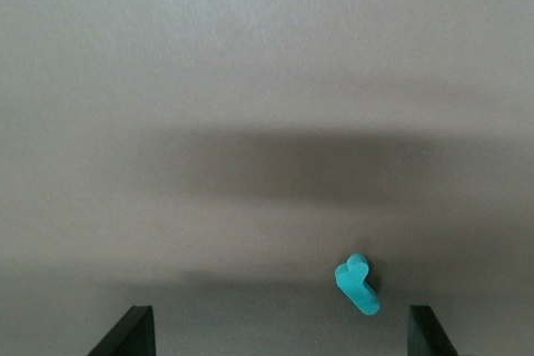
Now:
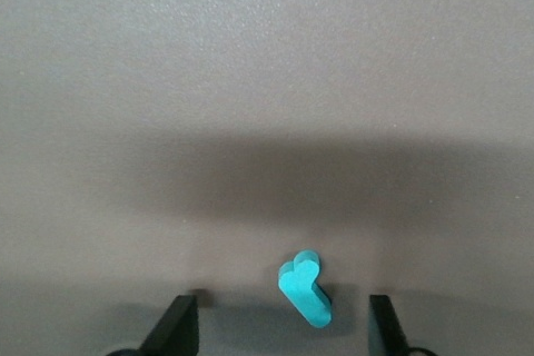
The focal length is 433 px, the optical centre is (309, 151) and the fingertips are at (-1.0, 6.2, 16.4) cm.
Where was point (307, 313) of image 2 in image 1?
[359, 303]
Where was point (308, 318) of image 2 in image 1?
[360, 308]
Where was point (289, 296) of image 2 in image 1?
[344, 290]
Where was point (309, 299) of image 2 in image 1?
[361, 294]
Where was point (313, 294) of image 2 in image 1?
[364, 289]
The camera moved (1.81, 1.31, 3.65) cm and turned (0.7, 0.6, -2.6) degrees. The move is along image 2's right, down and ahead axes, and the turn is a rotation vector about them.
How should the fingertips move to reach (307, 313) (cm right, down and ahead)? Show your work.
Match in image 1: (359, 303)
Lens distortion: small
Corrected for the turn = (359, 303) rotated by (-0.7, -0.6, 2.6) degrees = (348, 311)
Disparity in x = 348 - 307 = 41 px
Pixels from centre = 348 - 309 = 39 px
Depth = (focal length * move right - pixels from centre * move ahead) / disparity = (433 * 1.81 - 39 * 3.65) / 41 = (783.73 - 142.35) / 41 = 641.38 / 41 = 15.6 cm
Right of the camera = (x - centre x) * depth / focal length = (307 - 309) * 15.6 / 433 = -0.1 cm
Down from the camera = (y - centre y) * depth / focal length = (313 - 151) * 15.6 / 433 = 5.8 cm
Offset = (right, down, depth) - fingertips = (-0.1, 5.8, 15.6) - (-1.0, 6.2, 16.4) = (0.9, -0.4, -0.8) cm
Would closing now pinch that exact spot? yes
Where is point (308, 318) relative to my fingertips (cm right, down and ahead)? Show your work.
Match in image 1: (360, 308)
Lens distortion: small
Corrected for the turn = (360, 308) rotated by (-0.7, -0.6, 2.6) degrees = (348, 316)
Disparity in x = 348 - 308 = 40 px
Pixels from centre = 348 - 309 = 39 px
Depth = (focal length * move right - pixels from centre * move ahead) / disparity = (433 * 1.81 - 39 * 3.65) / 40 = (783.73 - 142.35) / 40 = 641.38 / 40 = 16.0 cm
Right of the camera = (x - centre x) * depth / focal length = (308 - 309) * 16.0 / 433 = 0.0 cm
Down from the camera = (y - centre y) * depth / focal length = (318 - 151) * 16.0 / 433 = 6.2 cm
Offset = (right, down, depth) - fingertips = (0.0, 6.2, 16.0) - (-1.0, 6.2, 16.4) = (1.0, 0.0, -0.4) cm
Would closing now pinch that exact spot? yes
